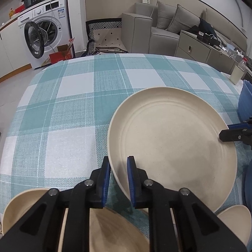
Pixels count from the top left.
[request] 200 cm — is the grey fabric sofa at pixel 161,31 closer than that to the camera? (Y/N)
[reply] Y
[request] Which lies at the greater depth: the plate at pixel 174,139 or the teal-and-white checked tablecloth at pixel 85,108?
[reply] the teal-and-white checked tablecloth
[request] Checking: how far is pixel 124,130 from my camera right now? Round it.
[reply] Looks like 0.15 m.
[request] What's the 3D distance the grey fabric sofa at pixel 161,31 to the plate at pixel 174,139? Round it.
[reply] 1.49 m
